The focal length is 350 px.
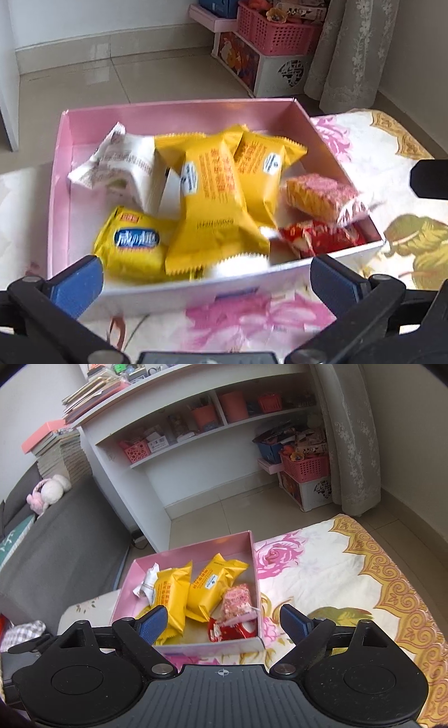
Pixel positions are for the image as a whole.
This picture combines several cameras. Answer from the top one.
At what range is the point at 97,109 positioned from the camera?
31.7cm

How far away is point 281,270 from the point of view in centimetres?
22.8

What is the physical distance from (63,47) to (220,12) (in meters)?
0.534

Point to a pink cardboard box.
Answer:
(61, 188)

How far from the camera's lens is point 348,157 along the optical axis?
1.302ft

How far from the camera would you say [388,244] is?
310 millimetres

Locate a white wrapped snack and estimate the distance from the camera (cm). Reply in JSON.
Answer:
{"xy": [121, 170], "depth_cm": 26.6}

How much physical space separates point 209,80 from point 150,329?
3.184ft

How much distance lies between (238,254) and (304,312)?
0.075 meters

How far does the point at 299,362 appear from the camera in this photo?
0.060 m

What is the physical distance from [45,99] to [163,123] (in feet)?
2.478

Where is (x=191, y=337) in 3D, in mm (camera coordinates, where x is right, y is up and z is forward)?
(-22, -111, 229)

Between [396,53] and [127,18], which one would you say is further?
[127,18]

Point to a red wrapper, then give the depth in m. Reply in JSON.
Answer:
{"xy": [320, 237], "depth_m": 0.266}

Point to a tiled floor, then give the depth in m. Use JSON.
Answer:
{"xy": [117, 77], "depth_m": 1.034}

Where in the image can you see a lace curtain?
[362,3]

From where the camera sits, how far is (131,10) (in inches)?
40.68

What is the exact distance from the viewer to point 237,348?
22.6cm

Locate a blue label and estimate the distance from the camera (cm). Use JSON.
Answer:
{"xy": [133, 242], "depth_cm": 24.6}

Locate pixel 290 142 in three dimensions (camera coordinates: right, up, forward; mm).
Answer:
(65, 38, 333)

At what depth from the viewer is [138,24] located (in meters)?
1.082

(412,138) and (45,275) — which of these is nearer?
(45,275)
